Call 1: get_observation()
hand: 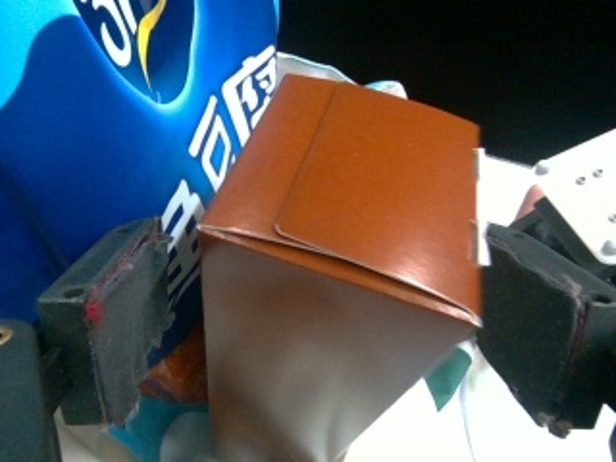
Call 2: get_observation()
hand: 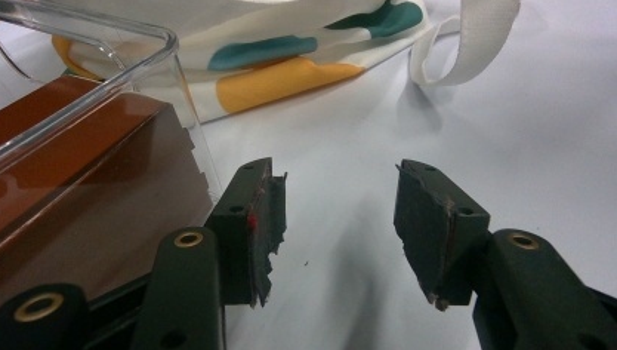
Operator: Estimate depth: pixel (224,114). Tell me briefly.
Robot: Roughly 18.5 centimetres.
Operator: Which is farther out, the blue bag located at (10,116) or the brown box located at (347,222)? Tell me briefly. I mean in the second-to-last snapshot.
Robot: The brown box is further away.
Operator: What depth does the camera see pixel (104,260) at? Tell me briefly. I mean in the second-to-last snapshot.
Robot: Roughly 6.7 centimetres.
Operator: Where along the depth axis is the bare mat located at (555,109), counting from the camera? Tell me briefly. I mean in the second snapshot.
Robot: 18.8 centimetres.
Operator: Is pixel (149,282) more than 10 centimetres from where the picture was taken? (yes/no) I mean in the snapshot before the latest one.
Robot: No
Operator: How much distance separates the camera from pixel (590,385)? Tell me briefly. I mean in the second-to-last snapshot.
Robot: Its depth is about 7.6 centimetres.
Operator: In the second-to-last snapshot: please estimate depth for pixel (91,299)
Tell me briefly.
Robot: It's about 5.8 centimetres away.
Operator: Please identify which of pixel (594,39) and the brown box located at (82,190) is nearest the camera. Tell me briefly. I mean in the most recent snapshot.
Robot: The brown box located at (82,190) is closer.
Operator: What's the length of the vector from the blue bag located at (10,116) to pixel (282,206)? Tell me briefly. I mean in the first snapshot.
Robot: Close to 4.7 centimetres.
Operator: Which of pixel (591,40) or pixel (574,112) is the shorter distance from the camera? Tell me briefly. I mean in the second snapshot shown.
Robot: I'd say pixel (574,112).
